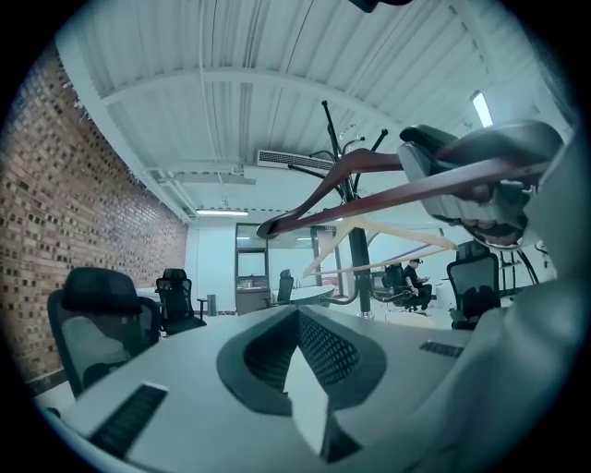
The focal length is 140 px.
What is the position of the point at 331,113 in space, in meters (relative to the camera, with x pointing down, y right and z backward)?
(-1.862, 0.528, -1.712)

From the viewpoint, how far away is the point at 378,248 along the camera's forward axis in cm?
511.0

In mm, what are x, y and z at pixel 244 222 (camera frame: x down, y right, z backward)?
(-489, -1932, -5030)

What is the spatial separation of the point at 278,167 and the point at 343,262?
4757 mm

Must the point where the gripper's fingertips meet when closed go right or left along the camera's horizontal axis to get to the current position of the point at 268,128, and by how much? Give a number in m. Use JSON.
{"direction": "left", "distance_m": 0.459}

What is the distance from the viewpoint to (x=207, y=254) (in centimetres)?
414.1

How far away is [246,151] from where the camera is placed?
2.32 metres

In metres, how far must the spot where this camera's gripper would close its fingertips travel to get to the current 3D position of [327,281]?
5.86

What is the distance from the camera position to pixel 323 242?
19.600 feet

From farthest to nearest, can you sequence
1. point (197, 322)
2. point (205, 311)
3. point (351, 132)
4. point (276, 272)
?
point (276, 272)
point (205, 311)
point (351, 132)
point (197, 322)

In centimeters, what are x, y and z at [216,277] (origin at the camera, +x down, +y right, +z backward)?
(135.4, -254.6, -404.9)

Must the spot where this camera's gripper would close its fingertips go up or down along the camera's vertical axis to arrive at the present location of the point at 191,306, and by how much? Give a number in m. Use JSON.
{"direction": "down", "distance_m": 1.176}

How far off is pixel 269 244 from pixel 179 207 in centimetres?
323.1

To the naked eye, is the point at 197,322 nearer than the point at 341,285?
Yes

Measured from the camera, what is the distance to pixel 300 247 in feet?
18.41

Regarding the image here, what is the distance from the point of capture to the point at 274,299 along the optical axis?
12.587 ft

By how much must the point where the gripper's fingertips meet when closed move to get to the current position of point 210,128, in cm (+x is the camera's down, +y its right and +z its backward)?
(-172.5, -135.8, -157.8)

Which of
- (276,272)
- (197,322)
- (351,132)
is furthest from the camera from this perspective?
(276,272)

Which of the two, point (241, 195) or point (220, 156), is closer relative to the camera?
point (220, 156)

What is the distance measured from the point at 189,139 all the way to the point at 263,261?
4176 mm

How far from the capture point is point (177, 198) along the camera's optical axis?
3129mm

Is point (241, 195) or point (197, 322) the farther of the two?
point (241, 195)

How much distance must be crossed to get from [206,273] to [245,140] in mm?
3962

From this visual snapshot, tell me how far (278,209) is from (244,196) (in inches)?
53.84

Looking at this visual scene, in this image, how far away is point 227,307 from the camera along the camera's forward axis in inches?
153.15

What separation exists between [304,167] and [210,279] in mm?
4203

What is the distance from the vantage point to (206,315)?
11.624ft
